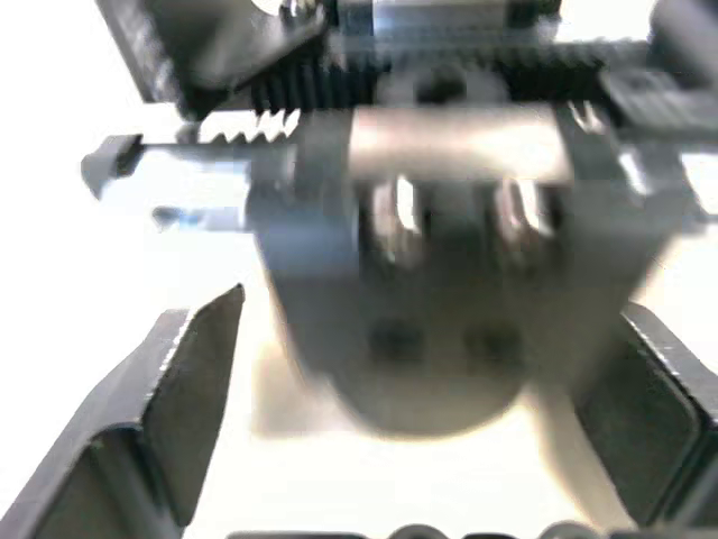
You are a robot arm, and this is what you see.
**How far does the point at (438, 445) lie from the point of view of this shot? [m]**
0.091m

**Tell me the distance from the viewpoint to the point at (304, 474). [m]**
0.085m

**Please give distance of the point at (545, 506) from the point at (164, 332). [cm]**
7.4cm

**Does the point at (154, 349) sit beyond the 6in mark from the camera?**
no

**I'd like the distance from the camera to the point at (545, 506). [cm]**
8.0cm

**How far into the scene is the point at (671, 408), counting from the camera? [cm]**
6.5cm

